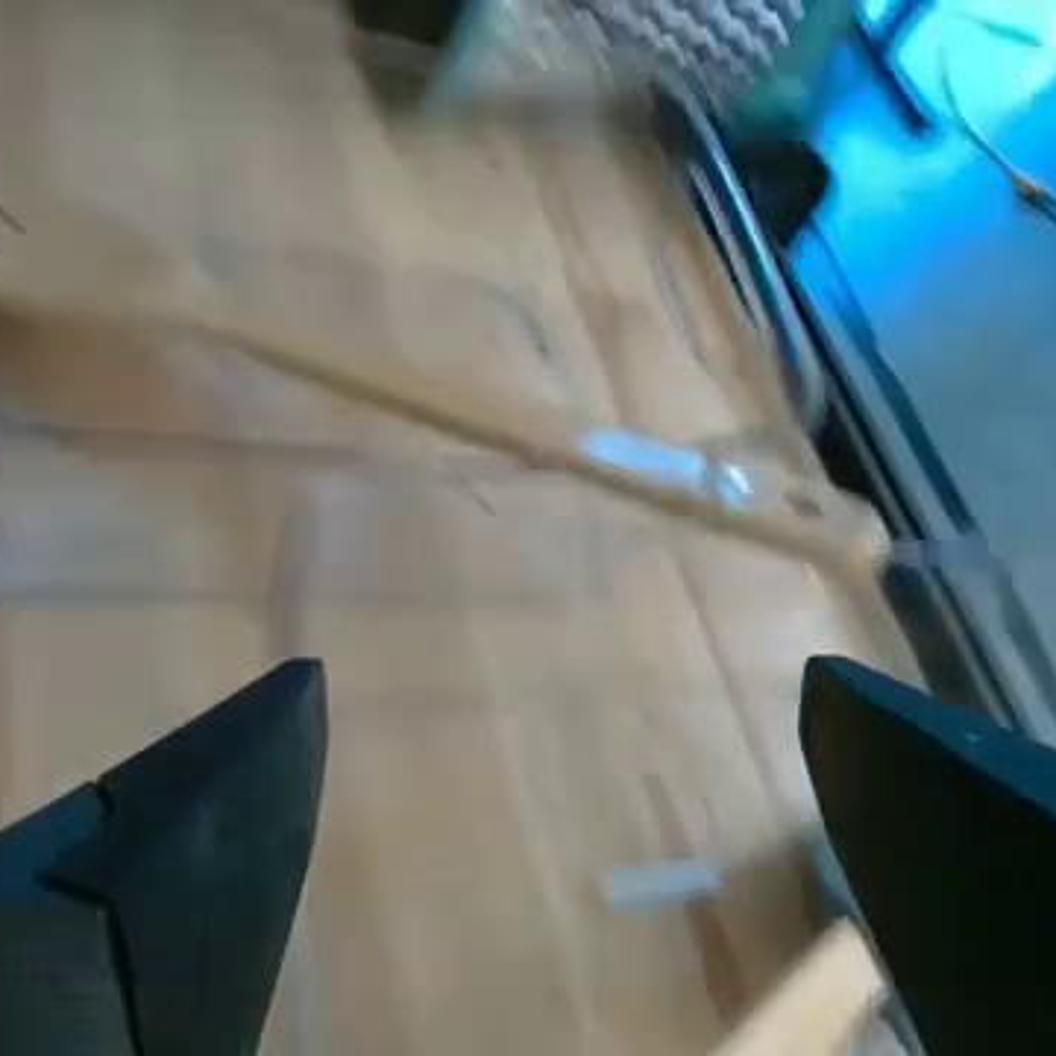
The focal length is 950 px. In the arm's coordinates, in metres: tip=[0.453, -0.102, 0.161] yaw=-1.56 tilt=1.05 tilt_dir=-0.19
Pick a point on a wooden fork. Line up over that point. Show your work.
Wooden fork: at (51, 262)
Spot straight below the gripper: (312, 987)
Gap right in the image: about -0.114 m
Gap up in the image: about 0.203 m
Image right, in the arm's axes = (cos(yaw), sin(yaw)) = (cos(-1.56), sin(-1.56)) = (0.011, -1.000)
Image up, in the arm's axes = (-sin(yaw), cos(yaw)) = (1.000, 0.011)
Move = gap right * image right + gap up * image up = -0.114 * (0.011, -1.000) + 0.203 * (1.000, 0.011) = (0.202, 0.116) m
Target = tip + move = (0.453, -0.102) + (0.202, 0.116) = (0.655, 0.014) m
Length of the move = sqrt(0.202^2 + 0.116^2) = 0.233 m
Lined up before the move (within 0.02 m)? 0.233 >= 0.02, so no
